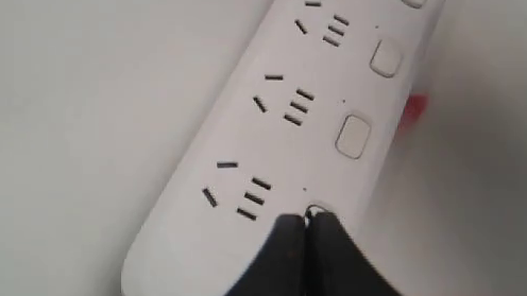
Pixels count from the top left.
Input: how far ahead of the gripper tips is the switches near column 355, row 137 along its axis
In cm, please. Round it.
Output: 11 centimeters
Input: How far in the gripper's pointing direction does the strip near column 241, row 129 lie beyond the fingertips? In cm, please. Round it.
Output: 10 centimeters
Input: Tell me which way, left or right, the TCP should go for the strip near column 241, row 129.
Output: left
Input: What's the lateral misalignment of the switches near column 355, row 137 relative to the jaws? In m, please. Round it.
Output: 0.02 meters right
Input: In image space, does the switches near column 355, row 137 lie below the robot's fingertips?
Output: no
